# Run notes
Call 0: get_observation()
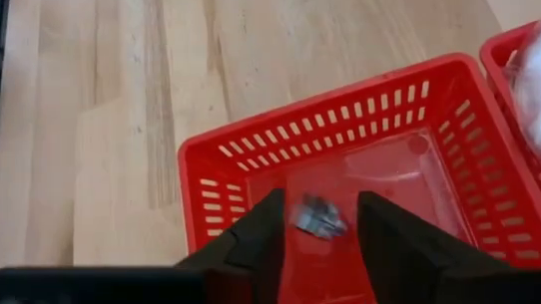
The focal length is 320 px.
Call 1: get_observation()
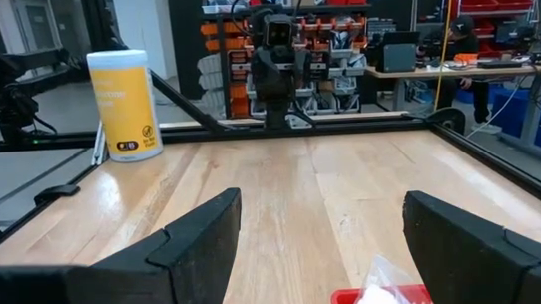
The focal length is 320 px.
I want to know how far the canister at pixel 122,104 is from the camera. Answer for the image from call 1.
Estimated at 53.5 centimeters.
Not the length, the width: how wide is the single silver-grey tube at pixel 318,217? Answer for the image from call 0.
Somewhere near 2.2 centimeters.
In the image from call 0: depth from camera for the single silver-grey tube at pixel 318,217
19.0 centimeters.
